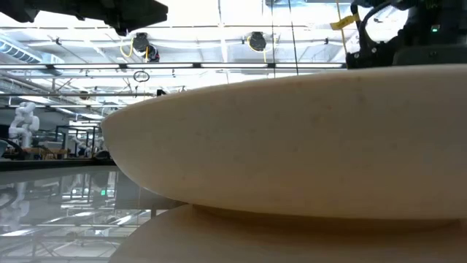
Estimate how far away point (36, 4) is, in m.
0.363
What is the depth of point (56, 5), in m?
0.367
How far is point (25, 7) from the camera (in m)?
0.351
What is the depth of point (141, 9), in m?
0.386
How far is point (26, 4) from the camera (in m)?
0.354
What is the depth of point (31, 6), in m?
0.366
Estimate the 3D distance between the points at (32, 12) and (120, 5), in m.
0.144
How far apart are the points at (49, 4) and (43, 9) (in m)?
0.019
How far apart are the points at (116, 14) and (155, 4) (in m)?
0.075
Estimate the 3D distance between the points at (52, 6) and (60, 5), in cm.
1.3
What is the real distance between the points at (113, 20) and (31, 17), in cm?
12.5
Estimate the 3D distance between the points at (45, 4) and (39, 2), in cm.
0.7
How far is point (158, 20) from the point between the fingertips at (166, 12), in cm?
2.4
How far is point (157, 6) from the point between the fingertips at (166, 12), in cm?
3.1
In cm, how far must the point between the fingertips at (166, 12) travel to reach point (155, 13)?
3.1
